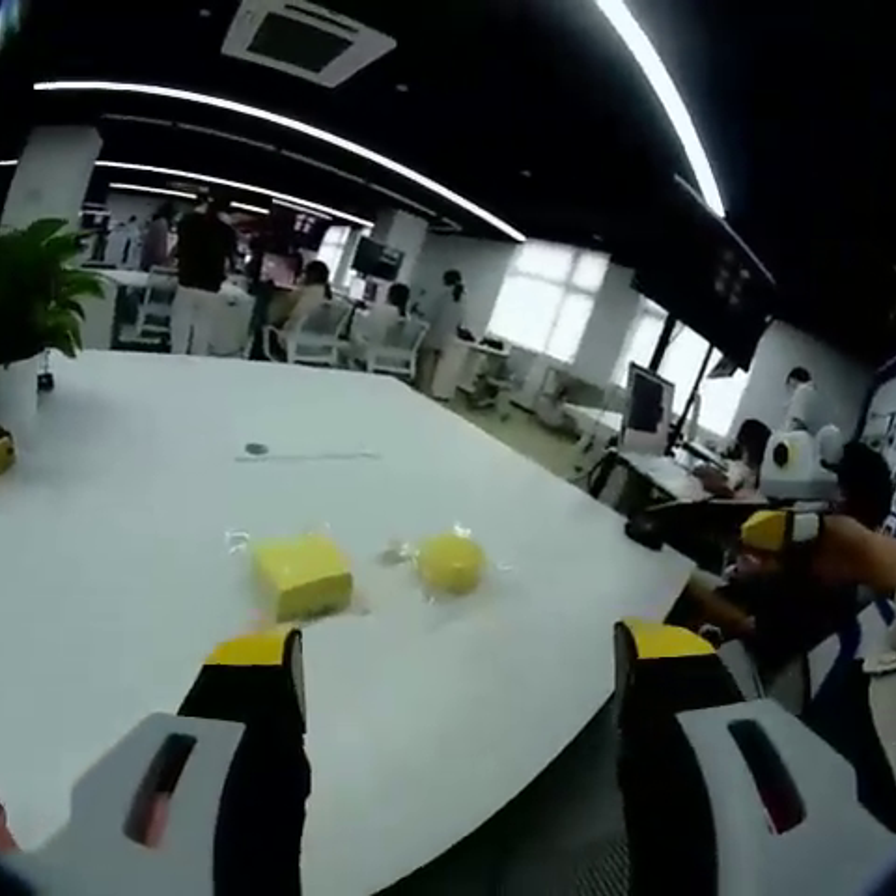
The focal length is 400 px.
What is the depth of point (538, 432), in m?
4.958
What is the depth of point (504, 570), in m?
0.531
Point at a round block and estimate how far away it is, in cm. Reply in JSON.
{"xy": [452, 559], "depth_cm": 44.9}
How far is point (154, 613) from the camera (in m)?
0.252
